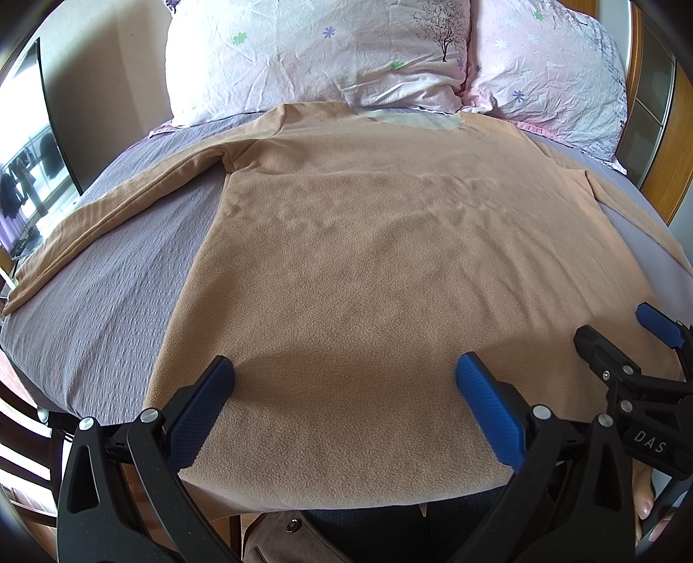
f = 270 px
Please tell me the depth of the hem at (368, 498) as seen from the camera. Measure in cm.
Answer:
7.6 cm or so.
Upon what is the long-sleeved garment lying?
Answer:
The garment is lying on a bed covered with a greyish-purple sheet.
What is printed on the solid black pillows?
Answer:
The pillows are not black; they are pale with printed designs.
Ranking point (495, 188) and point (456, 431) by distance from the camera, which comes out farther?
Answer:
Point (495, 188) is further away.
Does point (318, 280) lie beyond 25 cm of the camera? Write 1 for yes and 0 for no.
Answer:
0
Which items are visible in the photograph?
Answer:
The photograph shows a tan long-sleeved garment, a bed with a greyish-purple cover, patterned pillows, a screen, part of a person, and black grippers with blue pads.
